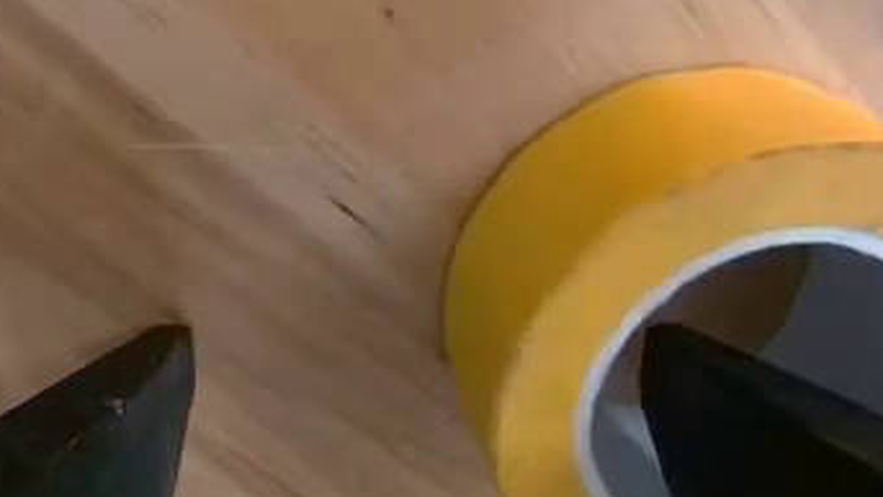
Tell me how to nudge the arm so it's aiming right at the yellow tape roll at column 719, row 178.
2.3 cm right, 3.3 cm up

